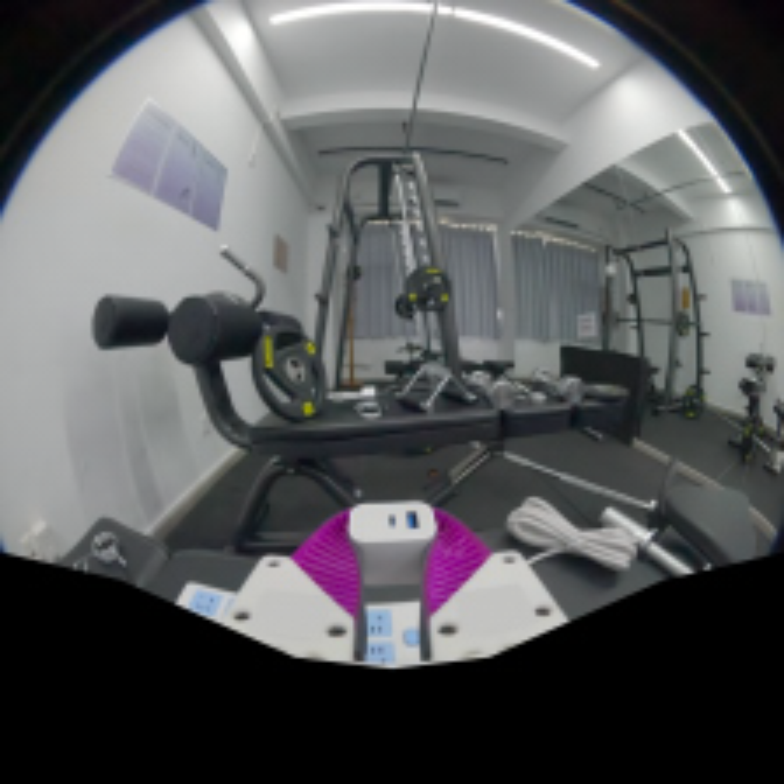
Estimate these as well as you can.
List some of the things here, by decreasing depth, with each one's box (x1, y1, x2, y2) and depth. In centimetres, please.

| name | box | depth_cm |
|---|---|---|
| gray curtain | [511, 234, 602, 343] | 434.4 |
| gray curtain | [354, 224, 500, 340] | 425.1 |
| black weight plate | [406, 266, 452, 312] | 195.1 |
| black weight plate | [252, 326, 326, 420] | 76.5 |
| black weight bench | [234, 388, 500, 553] | 70.5 |
| white cable | [508, 497, 637, 570] | 33.3 |

